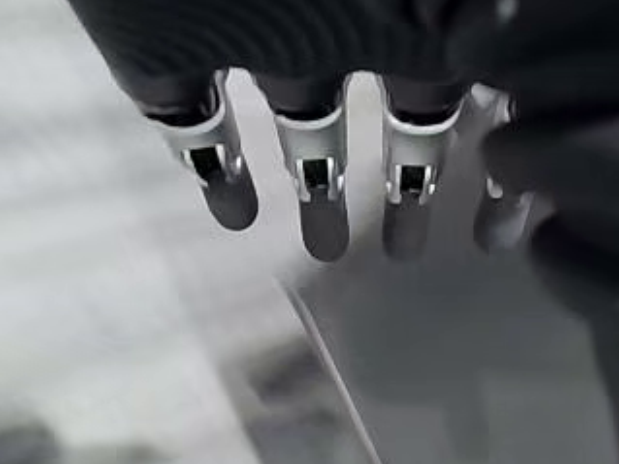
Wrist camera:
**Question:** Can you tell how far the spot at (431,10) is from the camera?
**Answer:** 6.7cm

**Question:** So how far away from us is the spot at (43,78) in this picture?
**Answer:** 62.9cm

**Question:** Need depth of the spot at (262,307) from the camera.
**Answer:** 61.7cm

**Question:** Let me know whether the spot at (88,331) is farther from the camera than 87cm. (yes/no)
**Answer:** no

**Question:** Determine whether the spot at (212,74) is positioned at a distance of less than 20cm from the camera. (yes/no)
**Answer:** yes

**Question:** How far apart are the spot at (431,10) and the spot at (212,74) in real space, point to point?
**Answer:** 5.4cm

